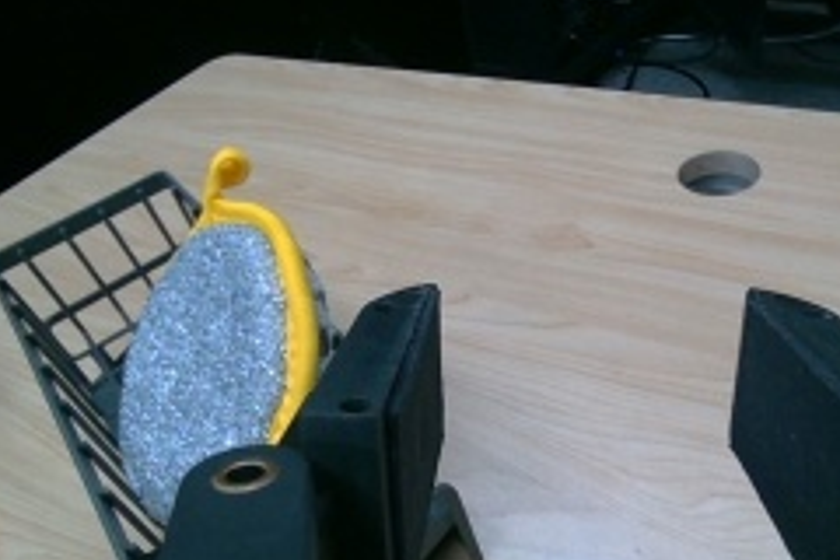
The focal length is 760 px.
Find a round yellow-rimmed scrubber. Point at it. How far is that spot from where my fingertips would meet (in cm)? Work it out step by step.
Where the fingertips would meet: pixel (586, 380), depth ≈ 11.2 cm
Round yellow-rimmed scrubber: pixel (236, 334), depth ≈ 24.7 cm
Forward = object depth − fingertip depth = 24.7 − 11.2 = 13.5 cm
Right of the fingertips ≈ -10.3 cm
Down from the fingertips ≈ -0.5 cm
Distance = √(forward² + right² + down²) = √(13.5² + (-10.3)² + (-0.5)²) = 17.0 cm
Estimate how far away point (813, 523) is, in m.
0.085
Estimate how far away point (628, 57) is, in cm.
196.6
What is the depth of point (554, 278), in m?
0.421
